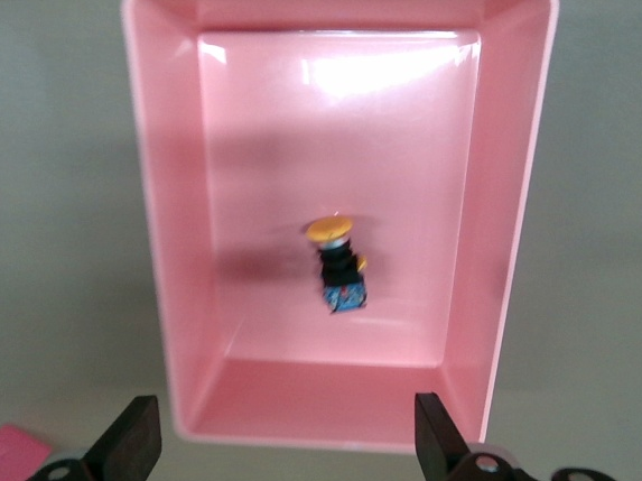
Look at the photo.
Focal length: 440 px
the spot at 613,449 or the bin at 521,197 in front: the bin at 521,197
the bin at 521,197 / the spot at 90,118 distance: 34.2 centimeters
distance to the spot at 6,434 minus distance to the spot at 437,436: 35.2 centimeters
